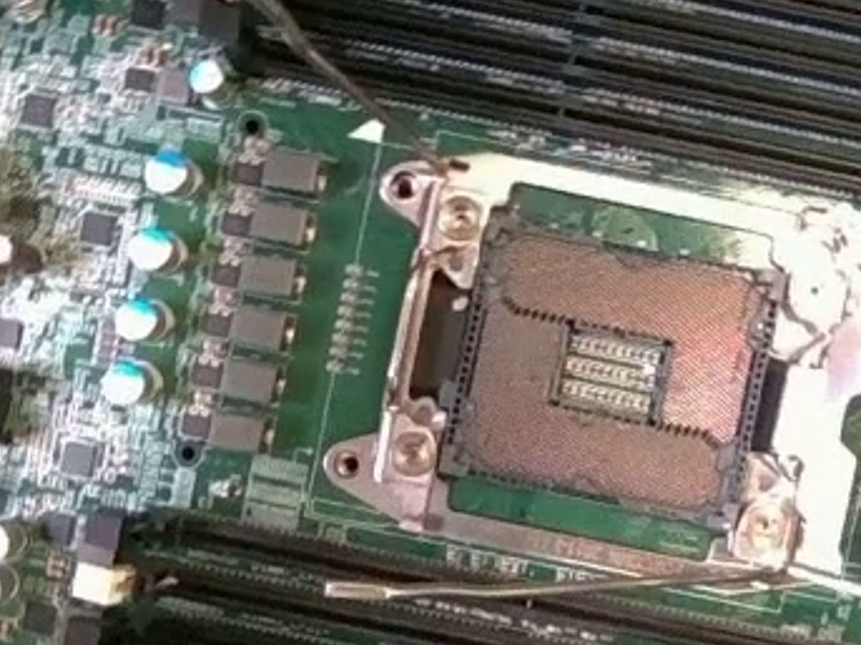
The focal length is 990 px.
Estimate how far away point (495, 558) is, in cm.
19.6
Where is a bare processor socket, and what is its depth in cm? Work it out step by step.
Location: (593, 355)
Opposite edges: (466, 342), (759, 397)
Size in the image = √((759 − 466)² + (397 − 342)²) = 298 px
True size ≈ 5.8 cm
Distance from the camera = focal length × true size ÷ size in the image = 990 × 5.8 ÷ 298 = 19.3 cm
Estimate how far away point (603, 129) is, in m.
0.19
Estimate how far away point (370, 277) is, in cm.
19.6
